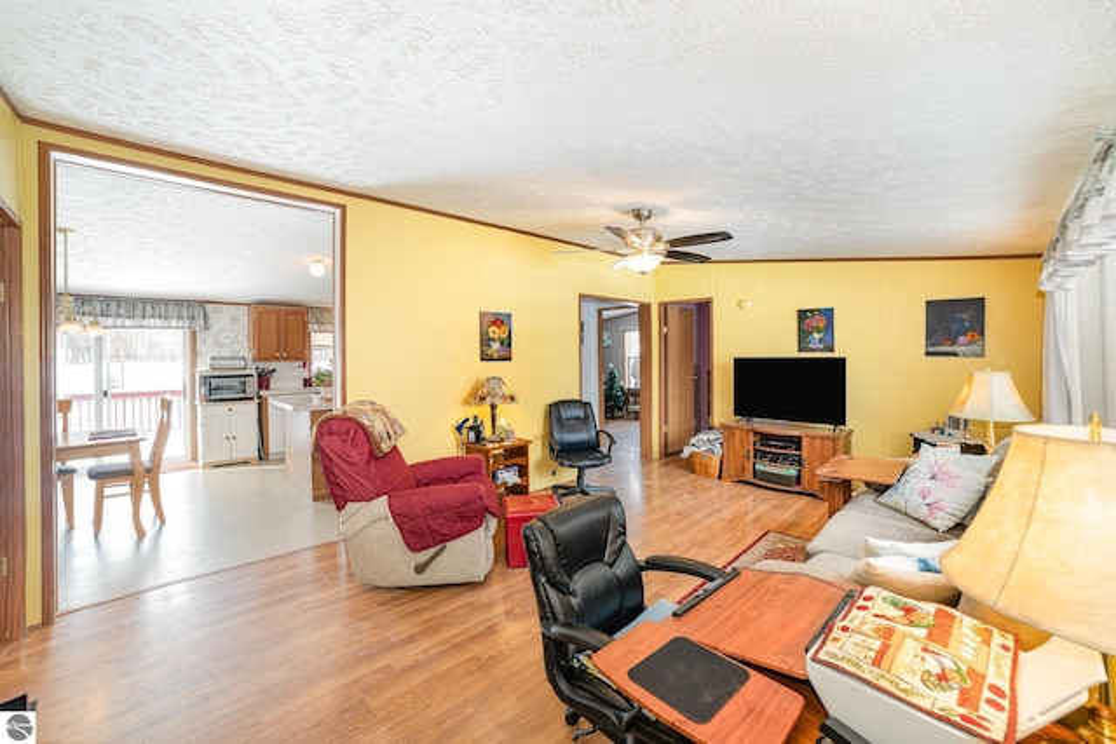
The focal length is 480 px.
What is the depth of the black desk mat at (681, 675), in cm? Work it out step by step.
Endpoints: (653, 651), (729, 701)
Real span ≈ 20.1 cm
Span in the image = √((729 − 653)² + (701 − 651)²) = 91 px
Distance from the camera = focal length × real span ÷ span in the image = 480 × 20.1 ÷ 91 = 106.0 cm
